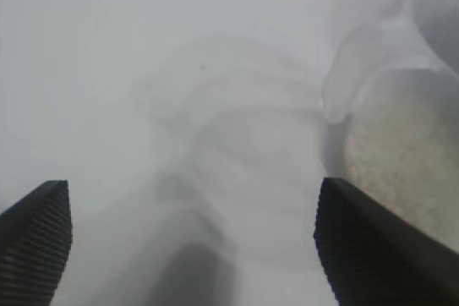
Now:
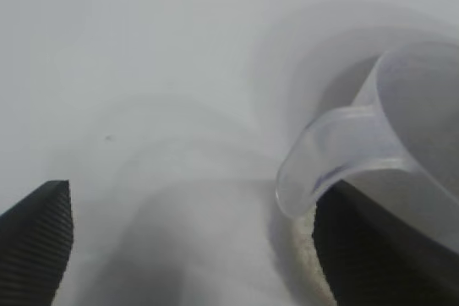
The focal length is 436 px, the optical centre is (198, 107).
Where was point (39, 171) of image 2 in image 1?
[138, 93]
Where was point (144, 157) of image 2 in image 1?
[224, 87]
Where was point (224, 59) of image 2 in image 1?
[301, 7]
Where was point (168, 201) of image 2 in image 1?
[244, 122]
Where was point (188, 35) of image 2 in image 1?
out of view
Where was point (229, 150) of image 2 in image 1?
[301, 84]
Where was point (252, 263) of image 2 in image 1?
[316, 174]
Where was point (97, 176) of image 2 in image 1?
[185, 99]
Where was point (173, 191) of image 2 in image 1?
[249, 114]
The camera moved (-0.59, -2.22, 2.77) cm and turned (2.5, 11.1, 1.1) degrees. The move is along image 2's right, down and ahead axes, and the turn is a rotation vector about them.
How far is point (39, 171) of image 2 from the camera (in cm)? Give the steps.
In image 1: (138, 93)
Lens distortion: small
Corrected for the turn = (138, 93) rotated by (-2.5, -11.1, -1.1) degrees = (48, 114)
Disparity in y = 114 - 171 = -57 px
Pixels from centre = 114 - 107 = 7 px
Depth = (focal length × move down - pixels from centre × move ahead) / disparity = (436 × (-2.22) - 7 × 2.77) / (-57) = (-967.92 - 19.39) / (-57) = -987.31 / (-57) = 17.3 cm
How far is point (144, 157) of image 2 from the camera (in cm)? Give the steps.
In image 1: (224, 87)
Lens distortion: small
Corrected for the turn = (224, 87) rotated by (-2.5, -11.1, -1.1) degrees = (139, 106)
Disparity in y = 106 - 157 = -51 px
Pixels from centre = 106 - 107 = -1 px
Depth = (focal length × move down - pixels from centre × move ahead) / disparity = (436 × (-2.22) - (-1) × 2.77) / (-51) = (-967.92 - (-2.77)) / (-51) = -965.15 / (-51) = 18.9 cm
